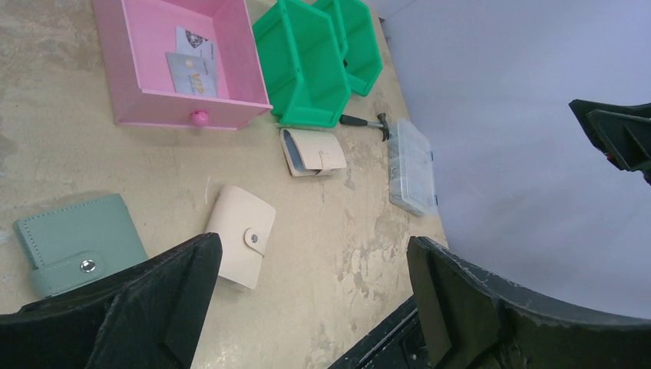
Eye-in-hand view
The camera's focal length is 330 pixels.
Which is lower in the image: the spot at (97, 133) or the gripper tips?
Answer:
the gripper tips
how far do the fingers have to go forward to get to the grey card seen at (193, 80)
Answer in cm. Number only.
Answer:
29
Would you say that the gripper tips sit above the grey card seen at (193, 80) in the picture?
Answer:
no
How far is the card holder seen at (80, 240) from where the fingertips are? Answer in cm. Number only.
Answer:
23
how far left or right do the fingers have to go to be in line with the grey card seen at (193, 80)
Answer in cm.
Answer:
16 left
